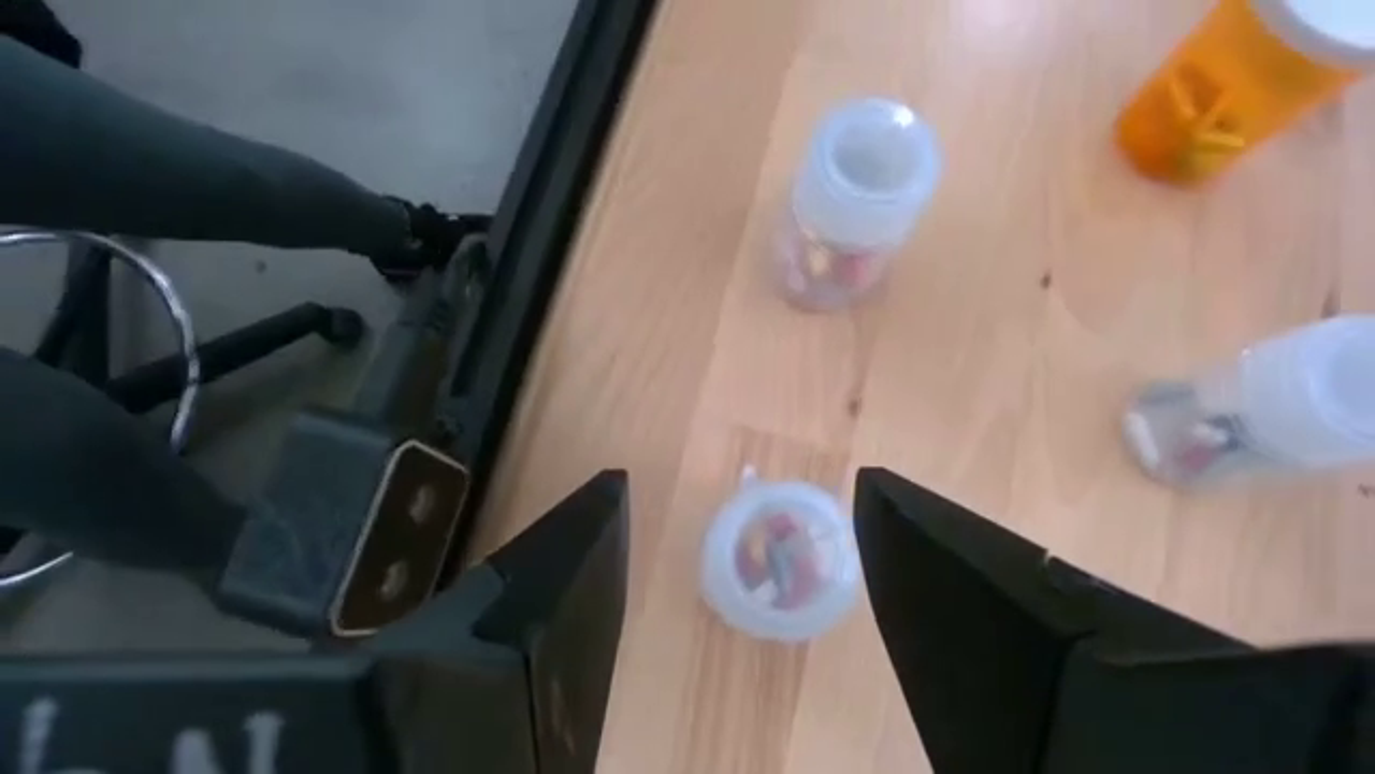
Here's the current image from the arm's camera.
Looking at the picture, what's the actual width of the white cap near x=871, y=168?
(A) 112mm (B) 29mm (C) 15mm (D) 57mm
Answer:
(B)
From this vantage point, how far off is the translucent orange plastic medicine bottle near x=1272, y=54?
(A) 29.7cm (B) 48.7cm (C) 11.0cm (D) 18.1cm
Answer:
(D)
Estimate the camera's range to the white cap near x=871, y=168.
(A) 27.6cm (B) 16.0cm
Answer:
(B)
